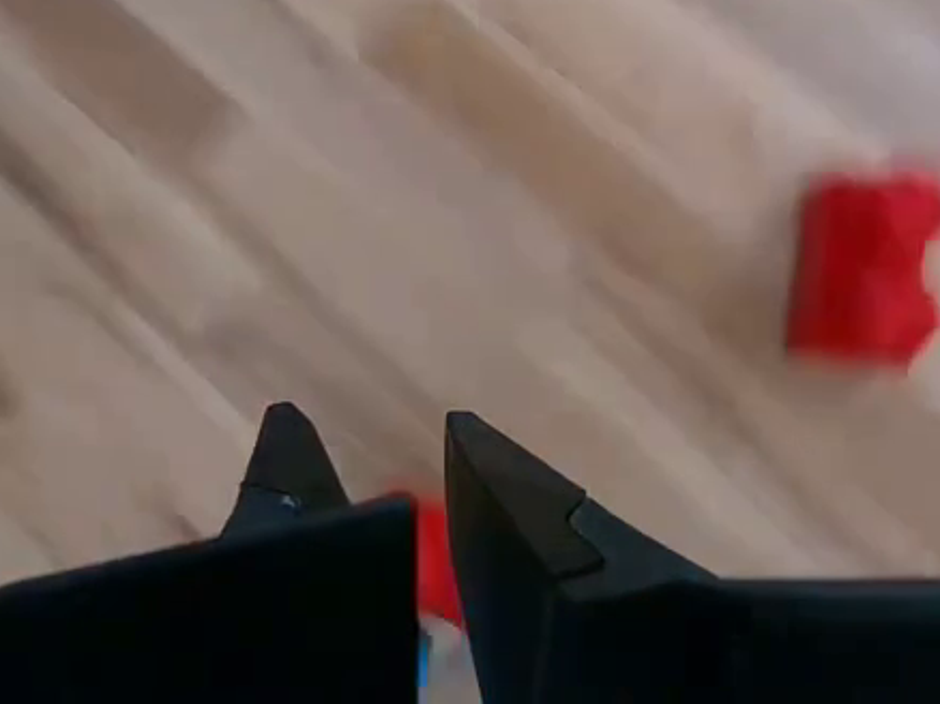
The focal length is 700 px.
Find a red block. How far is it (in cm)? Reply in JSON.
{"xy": [874, 217], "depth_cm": 20.9}
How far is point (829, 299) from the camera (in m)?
0.219
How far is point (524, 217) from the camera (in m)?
0.256
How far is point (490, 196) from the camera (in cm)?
25.9
